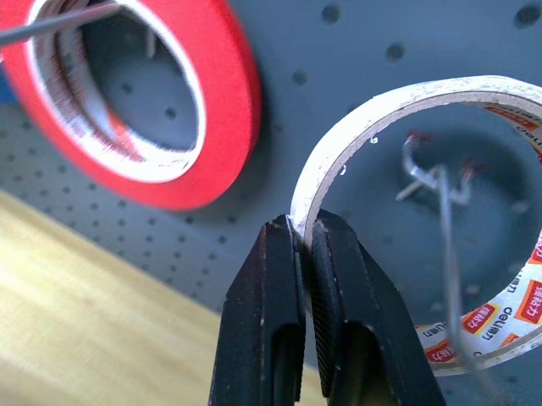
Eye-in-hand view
Quick sanity check: the surface at <498, 295> more than 6.5 cm out from the camera? True or false?
=> true
How far does the surface at <63, 134> lie from the point of view of this shot? Report lengths in centimeters. Digits only.
=> 18.0
Depth estimate for the surface at <63, 282>, please. Report lengths in centimeters. Digits only.
=> 26.5
